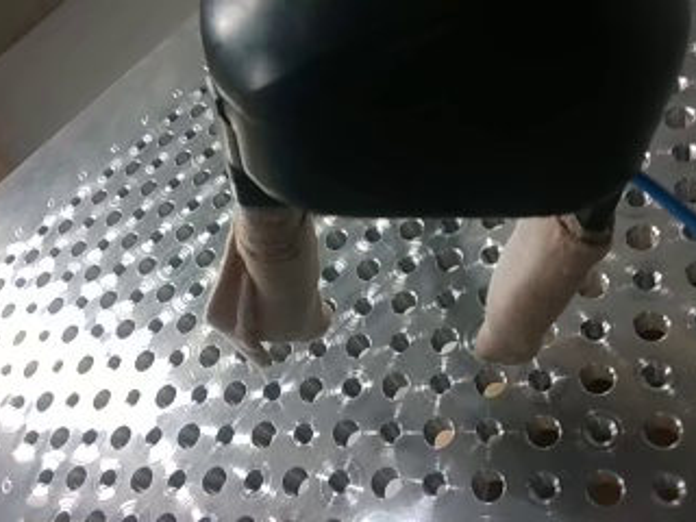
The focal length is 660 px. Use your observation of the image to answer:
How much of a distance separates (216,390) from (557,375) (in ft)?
0.364

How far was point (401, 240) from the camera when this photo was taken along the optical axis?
8.74 inches

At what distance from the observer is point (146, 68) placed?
35.4 cm

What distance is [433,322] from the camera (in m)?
0.200

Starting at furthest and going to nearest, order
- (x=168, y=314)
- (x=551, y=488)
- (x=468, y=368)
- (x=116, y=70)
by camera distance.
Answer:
(x=116, y=70) > (x=168, y=314) > (x=468, y=368) > (x=551, y=488)

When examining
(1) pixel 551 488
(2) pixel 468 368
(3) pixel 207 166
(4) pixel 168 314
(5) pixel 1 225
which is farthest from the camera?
(5) pixel 1 225

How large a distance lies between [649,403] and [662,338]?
0.018m

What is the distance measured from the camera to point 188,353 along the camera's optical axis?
23.5cm

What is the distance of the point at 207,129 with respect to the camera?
303 mm

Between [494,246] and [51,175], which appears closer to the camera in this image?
[494,246]

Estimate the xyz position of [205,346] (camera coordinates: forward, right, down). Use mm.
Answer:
(234, -50, 30)

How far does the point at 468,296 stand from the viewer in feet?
0.655

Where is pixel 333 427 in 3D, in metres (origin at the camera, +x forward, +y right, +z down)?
(0.195, -0.004, 0.049)

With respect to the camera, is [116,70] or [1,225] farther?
[116,70]

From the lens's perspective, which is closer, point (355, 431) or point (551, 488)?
point (551, 488)

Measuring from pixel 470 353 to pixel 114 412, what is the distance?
129mm

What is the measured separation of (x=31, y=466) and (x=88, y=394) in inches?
1.20

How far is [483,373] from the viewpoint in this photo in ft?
0.606

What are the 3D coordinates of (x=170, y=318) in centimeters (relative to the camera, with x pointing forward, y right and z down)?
(24.8, -6.6, 2.2)

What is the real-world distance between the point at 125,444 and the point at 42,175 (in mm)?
175

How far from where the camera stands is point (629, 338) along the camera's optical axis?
17.2 cm

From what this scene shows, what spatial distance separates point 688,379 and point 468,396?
0.056 m

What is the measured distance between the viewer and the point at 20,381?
0.264 m
